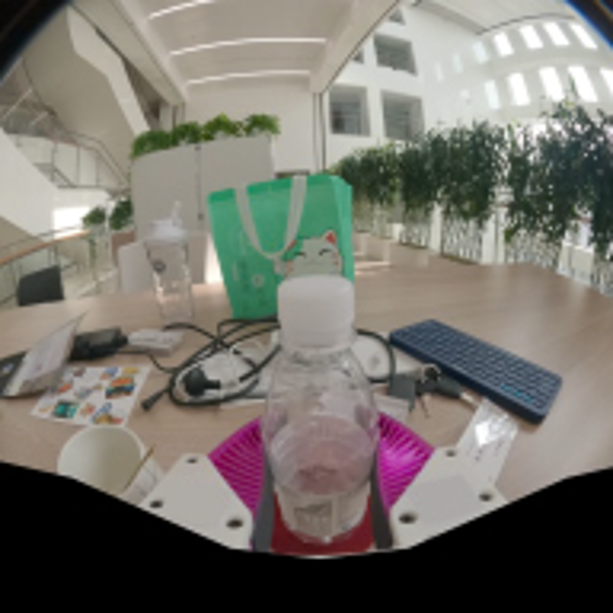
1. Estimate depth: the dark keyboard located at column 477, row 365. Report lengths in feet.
1.0 ft
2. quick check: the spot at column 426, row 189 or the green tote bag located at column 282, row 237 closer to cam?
The green tote bag located at column 282, row 237
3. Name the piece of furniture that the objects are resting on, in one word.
table
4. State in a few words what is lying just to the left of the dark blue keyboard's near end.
a bunch of keys
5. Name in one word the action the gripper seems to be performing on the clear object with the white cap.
grasping
